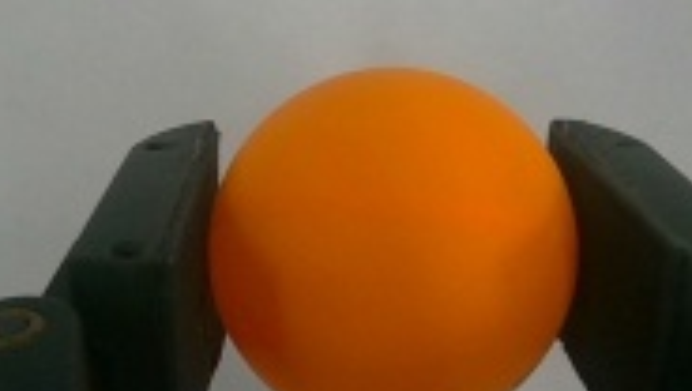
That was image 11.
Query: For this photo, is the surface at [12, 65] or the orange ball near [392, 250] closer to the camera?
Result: the orange ball near [392, 250]
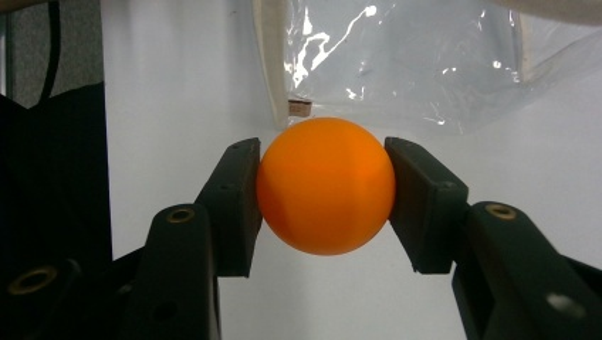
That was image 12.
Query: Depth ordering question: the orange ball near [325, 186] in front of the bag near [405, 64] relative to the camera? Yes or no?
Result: yes
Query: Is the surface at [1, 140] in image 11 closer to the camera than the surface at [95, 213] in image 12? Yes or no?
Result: yes
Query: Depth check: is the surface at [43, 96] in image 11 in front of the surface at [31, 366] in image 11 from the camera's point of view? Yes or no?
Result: no
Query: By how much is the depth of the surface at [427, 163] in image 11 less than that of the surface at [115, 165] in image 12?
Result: 19.4 centimetres
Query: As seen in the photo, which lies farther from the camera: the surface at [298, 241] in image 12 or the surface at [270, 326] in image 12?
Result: the surface at [270, 326] in image 12
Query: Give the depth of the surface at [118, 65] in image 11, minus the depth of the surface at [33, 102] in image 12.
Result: -88.1 centimetres
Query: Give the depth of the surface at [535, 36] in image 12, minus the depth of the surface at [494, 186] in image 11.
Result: 18.3 centimetres
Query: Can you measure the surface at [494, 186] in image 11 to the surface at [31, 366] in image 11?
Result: 5.1 centimetres
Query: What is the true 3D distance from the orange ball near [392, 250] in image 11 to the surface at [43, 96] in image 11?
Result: 9.3 centimetres
